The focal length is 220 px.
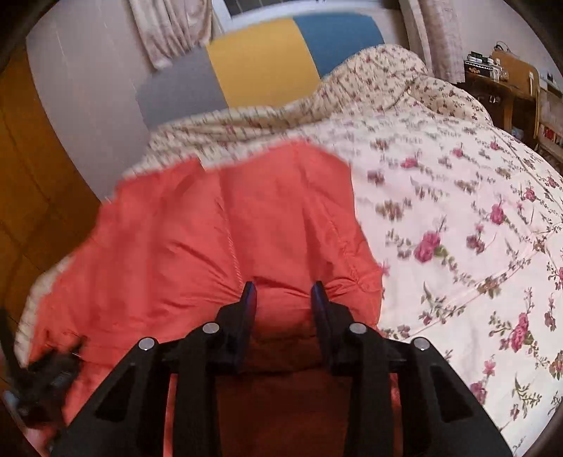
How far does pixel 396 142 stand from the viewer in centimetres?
25.0

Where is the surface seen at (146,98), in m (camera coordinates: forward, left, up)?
(0.691, 0.591, 0.611)

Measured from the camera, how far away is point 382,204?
0.191 m

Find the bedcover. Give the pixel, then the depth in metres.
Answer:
(457, 211), 0.155 metres

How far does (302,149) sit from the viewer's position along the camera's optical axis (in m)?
0.205

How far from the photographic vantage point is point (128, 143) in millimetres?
1078

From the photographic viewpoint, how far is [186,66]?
2.094ft

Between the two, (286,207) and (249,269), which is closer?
(249,269)

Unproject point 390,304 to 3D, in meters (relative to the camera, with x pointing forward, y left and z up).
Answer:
(0.131, -0.074, -0.046)

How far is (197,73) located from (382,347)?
38.78 inches

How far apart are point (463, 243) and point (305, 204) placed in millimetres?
139

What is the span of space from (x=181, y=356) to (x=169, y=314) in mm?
79

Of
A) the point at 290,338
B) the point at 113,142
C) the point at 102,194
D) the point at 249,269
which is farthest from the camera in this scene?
the point at 102,194

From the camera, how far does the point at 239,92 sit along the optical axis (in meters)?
0.705

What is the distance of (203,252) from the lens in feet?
0.511

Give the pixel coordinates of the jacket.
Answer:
[176,246]

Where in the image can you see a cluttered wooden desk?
[500, 84]

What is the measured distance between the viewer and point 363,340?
7.0 cm

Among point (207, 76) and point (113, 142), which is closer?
point (207, 76)
